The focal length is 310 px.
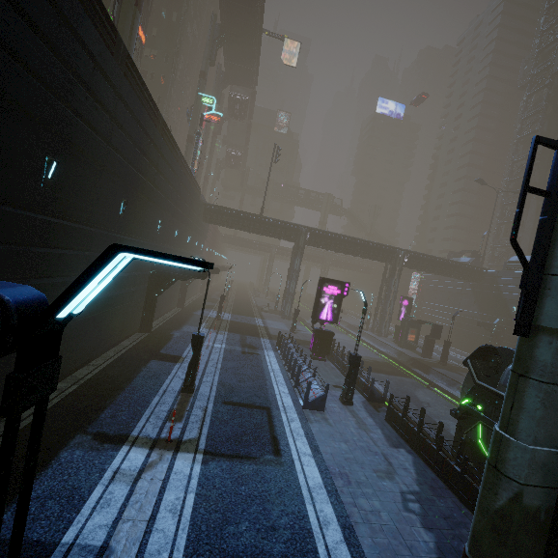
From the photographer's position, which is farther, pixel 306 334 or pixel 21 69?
pixel 306 334

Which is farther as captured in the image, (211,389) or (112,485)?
(211,389)

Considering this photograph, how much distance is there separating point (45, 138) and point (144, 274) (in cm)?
1139

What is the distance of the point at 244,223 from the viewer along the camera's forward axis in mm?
38299

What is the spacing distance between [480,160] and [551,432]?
86475 millimetres

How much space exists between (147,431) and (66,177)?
842 cm

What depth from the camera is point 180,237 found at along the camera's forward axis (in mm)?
28659

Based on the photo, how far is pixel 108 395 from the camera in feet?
37.7

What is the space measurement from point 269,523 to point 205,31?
8364 cm

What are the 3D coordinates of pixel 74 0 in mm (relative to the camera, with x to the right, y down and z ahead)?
(-5463, -7459, 8588)

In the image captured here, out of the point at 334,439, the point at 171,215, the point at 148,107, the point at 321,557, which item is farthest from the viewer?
the point at 171,215

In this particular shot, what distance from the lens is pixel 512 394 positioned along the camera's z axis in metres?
5.48

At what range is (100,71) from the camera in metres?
10.7

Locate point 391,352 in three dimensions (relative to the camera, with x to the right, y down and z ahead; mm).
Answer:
(12844, 8448, 34666)

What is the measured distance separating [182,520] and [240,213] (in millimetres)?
34106

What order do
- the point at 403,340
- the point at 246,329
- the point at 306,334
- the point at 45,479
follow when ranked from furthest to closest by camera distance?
the point at 403,340 → the point at 306,334 → the point at 246,329 → the point at 45,479

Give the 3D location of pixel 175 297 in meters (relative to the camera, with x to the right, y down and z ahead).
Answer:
(-10.66, 1.99, 32.13)

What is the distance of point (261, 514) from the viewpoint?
723 cm

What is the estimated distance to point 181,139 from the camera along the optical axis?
214 feet

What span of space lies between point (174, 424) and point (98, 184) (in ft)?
30.7

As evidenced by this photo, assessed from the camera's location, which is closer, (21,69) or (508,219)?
(21,69)

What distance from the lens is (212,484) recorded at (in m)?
7.93

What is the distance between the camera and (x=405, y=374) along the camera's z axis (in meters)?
28.2
